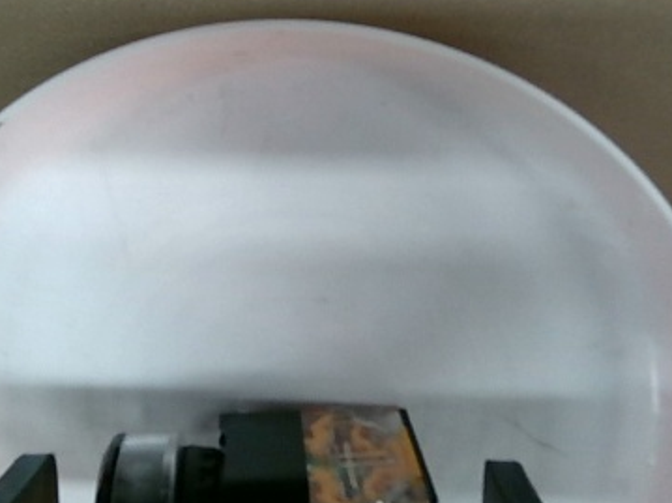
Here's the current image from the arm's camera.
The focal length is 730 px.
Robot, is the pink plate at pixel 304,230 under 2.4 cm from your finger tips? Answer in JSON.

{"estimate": false}

